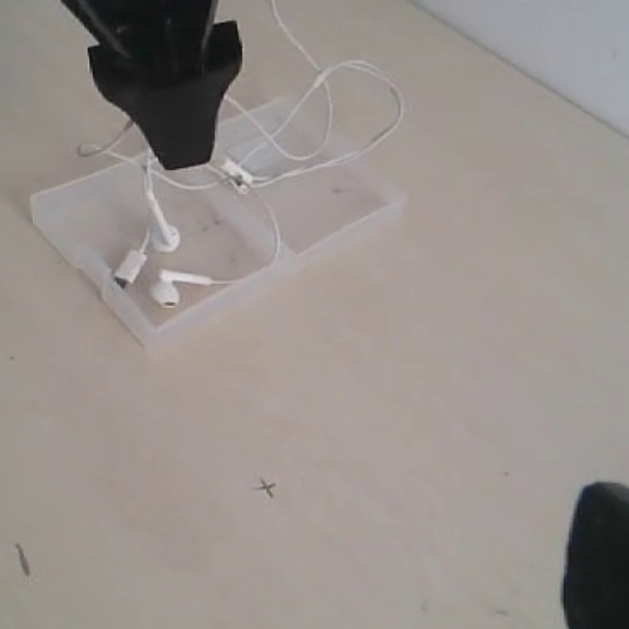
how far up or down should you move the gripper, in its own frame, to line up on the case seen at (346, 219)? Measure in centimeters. The gripper should go 6.1 cm down.
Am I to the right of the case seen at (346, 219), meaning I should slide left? No.
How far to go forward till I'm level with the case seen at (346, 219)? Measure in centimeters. It's 40.5 cm.
